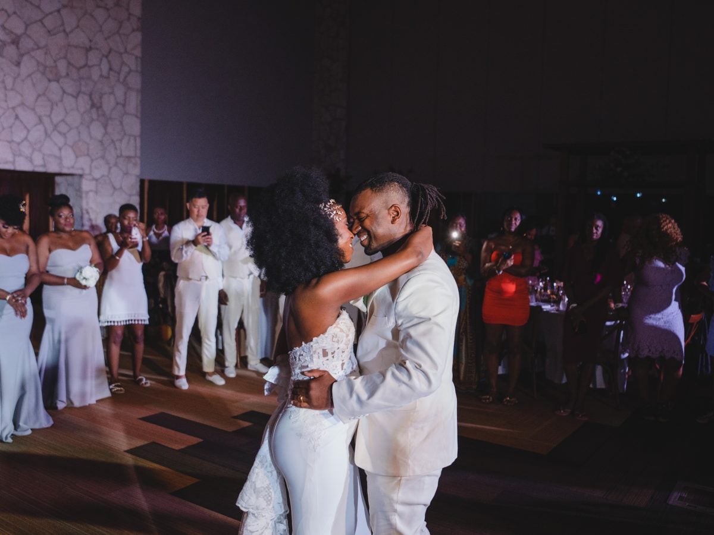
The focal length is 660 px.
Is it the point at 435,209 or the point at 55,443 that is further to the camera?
the point at 55,443

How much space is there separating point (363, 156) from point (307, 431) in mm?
10086

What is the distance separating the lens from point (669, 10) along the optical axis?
888 centimetres

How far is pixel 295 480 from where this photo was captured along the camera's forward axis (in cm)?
195

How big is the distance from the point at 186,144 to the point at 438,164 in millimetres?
4061

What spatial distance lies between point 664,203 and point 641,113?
1326mm

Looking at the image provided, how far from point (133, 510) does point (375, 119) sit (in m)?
9.16

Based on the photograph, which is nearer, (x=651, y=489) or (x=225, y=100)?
(x=651, y=489)

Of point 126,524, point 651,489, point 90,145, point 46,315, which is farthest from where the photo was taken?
point 90,145

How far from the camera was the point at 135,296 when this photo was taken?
217 inches

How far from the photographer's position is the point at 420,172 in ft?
36.3

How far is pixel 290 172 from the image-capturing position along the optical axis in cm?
195

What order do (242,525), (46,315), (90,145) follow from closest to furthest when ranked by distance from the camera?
(242,525) < (46,315) < (90,145)

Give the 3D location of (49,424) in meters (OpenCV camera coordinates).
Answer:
(-2.16, 1.10, 4.62)

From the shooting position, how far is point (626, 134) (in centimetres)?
931

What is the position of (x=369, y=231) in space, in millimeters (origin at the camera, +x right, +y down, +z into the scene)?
(41, -115, 2102)

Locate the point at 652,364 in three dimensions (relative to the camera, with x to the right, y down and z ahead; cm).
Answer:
(275, 91, 611)

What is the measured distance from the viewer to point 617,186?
8.13m

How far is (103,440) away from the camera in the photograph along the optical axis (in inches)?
172

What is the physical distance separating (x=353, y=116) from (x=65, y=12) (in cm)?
529

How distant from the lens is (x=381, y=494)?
2057mm

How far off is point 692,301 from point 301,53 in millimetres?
7853

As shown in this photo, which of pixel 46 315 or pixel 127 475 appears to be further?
pixel 46 315
